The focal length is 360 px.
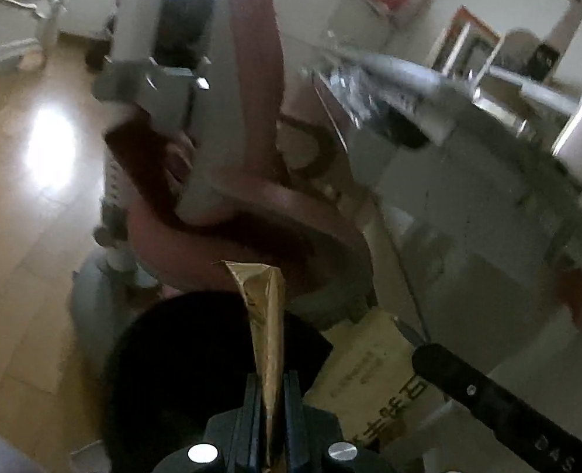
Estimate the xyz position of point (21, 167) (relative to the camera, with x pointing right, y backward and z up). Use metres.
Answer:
(-0.996, -1.061, 0.307)

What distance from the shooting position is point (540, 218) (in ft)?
0.955

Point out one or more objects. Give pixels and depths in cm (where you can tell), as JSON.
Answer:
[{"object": "cardboard box", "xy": [363, 373]}, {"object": "black bin", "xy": [165, 373]}, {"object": "gold foil wrapper", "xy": [267, 314]}, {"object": "white desk", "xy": [544, 186], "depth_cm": 24.2}]

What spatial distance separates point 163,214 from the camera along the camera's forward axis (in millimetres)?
511

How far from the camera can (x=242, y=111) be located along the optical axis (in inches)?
15.09

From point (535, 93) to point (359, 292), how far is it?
2.009 ft

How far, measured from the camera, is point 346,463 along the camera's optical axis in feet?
0.225

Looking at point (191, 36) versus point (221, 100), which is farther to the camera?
point (191, 36)

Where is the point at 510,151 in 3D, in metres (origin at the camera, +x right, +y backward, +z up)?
(0.161, -0.226, 0.069)

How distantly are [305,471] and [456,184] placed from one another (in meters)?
0.349

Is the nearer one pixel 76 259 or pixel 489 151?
pixel 489 151

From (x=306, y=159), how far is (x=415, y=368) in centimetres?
77.2

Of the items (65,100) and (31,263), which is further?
(65,100)

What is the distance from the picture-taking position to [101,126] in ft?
5.115

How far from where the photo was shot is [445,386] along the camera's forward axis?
0.163m

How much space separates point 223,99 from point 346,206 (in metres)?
1.032

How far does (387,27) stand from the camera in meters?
2.005

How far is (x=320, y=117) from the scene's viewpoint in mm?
855
